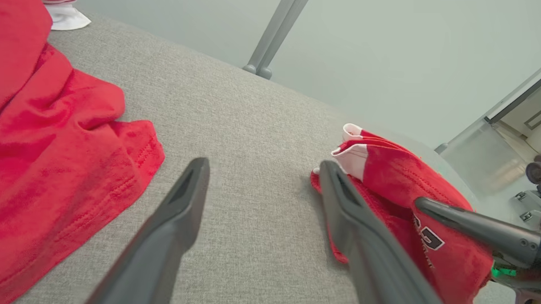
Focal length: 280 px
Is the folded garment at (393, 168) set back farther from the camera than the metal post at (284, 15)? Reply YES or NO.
NO.
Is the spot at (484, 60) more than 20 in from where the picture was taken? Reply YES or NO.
YES.
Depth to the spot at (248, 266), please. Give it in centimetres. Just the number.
20.1
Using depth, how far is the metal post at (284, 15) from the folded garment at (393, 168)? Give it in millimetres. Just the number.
556
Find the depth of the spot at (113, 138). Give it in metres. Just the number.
0.169
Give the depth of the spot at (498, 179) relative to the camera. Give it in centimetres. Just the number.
221.0
